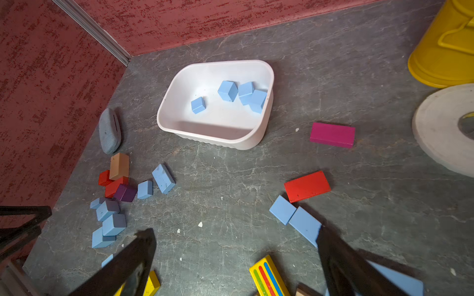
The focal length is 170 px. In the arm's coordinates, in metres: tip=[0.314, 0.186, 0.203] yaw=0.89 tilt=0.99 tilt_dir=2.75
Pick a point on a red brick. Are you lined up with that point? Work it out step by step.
Red brick: at (306, 185)
Where the gripper would land if lowered straight down: (284, 237)
Error right in the picture ≈ 0.045 m
Error up in the picture ≈ 0.066 m
Picture right, in the arm's axes = (cos(yaw), sin(yaw)) = (cos(0.89), sin(0.89)) = (0.629, 0.777)
Picture up, in the arm's axes = (-sin(yaw), cos(yaw)) = (-0.777, 0.629)
Move = error right * picture right + error up * picture up = 0.045 * (0.629, 0.777) + 0.066 * (-0.777, 0.629) = (-0.023, 0.076) m
New position = tip + move = (0.314, 0.186) + (-0.023, 0.076) = (0.291, 0.262) m
Distance to move = sqrt((-0.023)^2 + 0.076^2) = 0.079 m
Lined up (within 0.02 m)? 0.079 >= 0.02, so no
